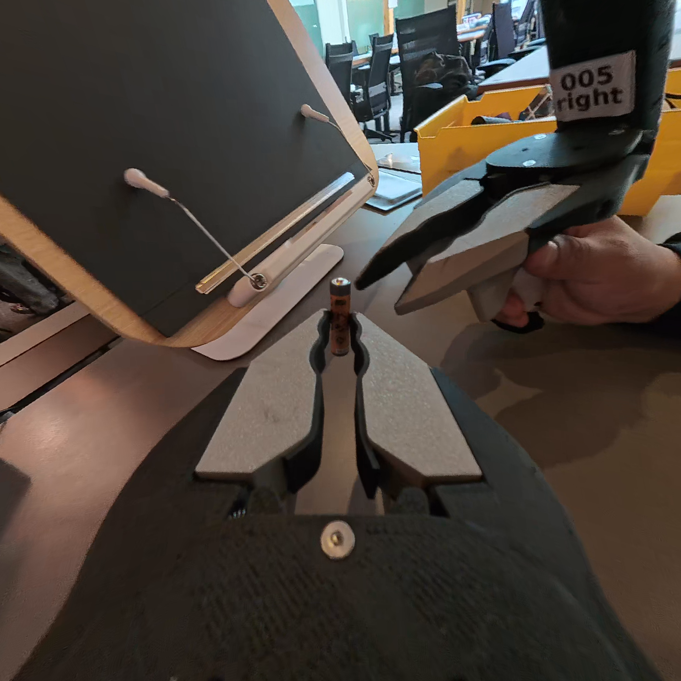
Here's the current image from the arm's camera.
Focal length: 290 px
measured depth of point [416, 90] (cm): 164.9
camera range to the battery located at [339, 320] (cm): 14.5
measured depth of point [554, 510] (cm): 5.8
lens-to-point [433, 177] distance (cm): 41.4
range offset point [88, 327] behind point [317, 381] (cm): 27.9
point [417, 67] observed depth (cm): 175.8
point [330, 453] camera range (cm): 19.8
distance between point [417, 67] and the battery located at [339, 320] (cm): 237.1
